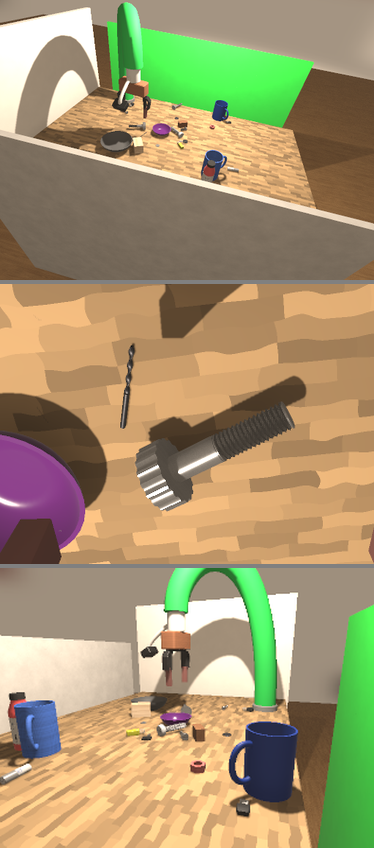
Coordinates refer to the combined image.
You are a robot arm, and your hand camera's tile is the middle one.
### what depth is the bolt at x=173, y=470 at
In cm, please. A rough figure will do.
That's 22 cm.

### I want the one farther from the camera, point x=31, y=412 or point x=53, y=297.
Point x=31, y=412 lies farther out.

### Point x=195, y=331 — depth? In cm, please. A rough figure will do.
It's about 21 cm away.

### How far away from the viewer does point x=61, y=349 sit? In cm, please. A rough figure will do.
Approximately 22 cm.

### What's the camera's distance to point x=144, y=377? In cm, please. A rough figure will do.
It's roughly 22 cm from the lens.

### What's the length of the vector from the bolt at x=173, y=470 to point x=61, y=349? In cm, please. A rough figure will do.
9 cm

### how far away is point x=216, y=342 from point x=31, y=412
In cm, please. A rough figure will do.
I'd say 11 cm.

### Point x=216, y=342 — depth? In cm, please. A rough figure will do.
21 cm, roughly.

